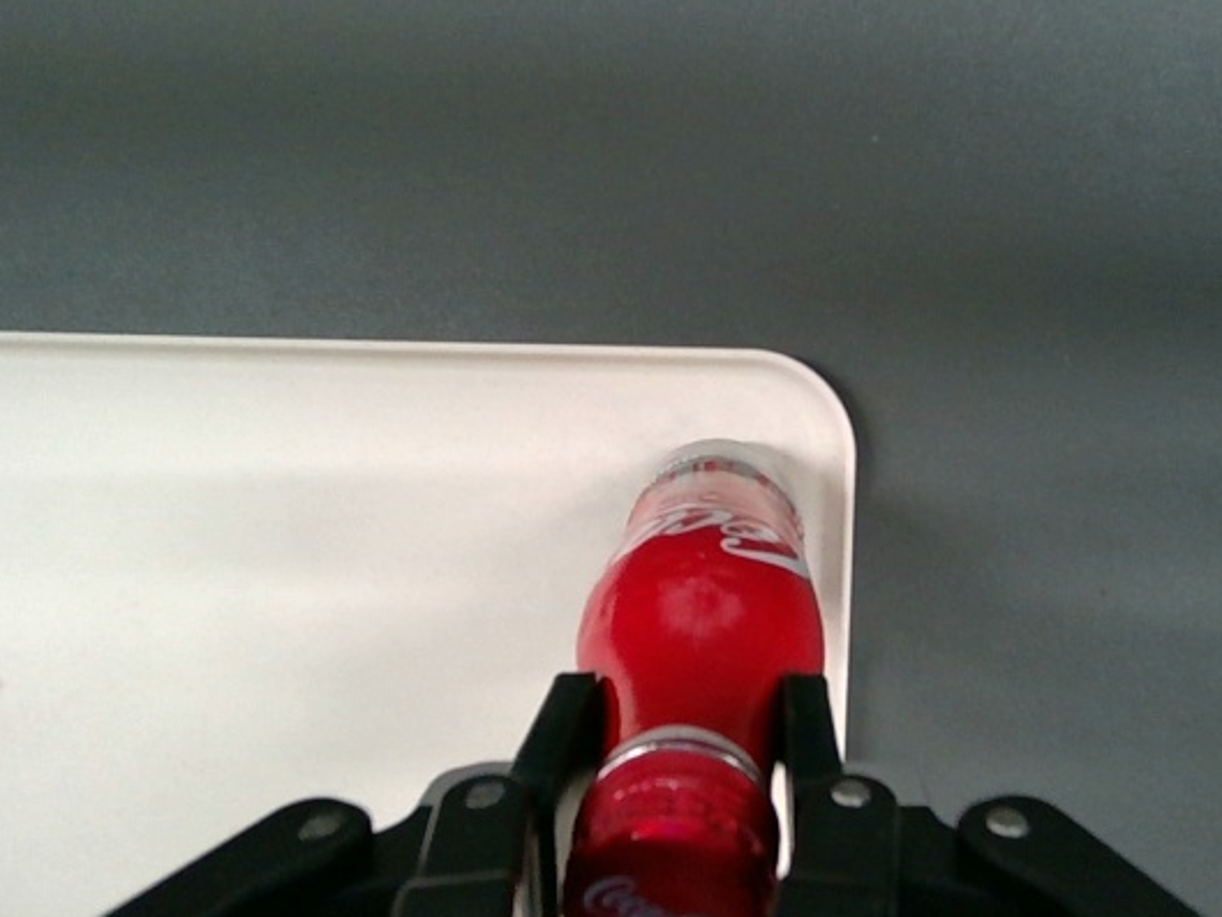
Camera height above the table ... 0.293 m
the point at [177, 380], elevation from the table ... 0.000 m
